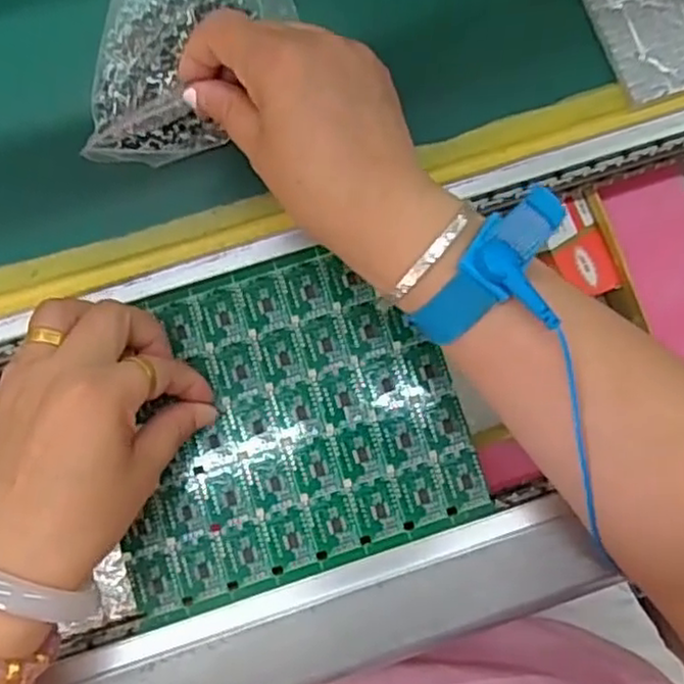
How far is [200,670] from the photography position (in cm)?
32.2

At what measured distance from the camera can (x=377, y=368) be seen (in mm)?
353

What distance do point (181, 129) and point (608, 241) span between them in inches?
10.02

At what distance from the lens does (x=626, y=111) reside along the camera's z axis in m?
0.359

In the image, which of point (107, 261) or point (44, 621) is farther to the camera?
point (107, 261)

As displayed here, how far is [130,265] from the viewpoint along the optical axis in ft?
1.133

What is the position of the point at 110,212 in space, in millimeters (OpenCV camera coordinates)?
(-117, -65, 362)

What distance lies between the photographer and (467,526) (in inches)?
13.47

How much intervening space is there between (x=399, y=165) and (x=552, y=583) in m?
0.203

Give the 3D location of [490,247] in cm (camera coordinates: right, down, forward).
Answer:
(5.6, -3.6, 27.0)

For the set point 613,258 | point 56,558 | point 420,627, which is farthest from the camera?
point 613,258

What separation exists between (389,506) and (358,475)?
0.021 meters

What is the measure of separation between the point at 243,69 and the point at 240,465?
0.178 metres

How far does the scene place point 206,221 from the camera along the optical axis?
34.5 cm

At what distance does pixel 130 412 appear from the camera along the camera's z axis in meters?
0.284

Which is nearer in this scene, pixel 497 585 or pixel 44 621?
pixel 44 621

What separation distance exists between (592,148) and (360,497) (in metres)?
0.212

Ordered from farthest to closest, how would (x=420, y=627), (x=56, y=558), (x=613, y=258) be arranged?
(x=613, y=258) > (x=420, y=627) > (x=56, y=558)

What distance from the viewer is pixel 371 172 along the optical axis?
0.272 meters

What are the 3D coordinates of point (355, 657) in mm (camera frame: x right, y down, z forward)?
(6, 146, 330)

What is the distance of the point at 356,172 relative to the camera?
0.270 metres
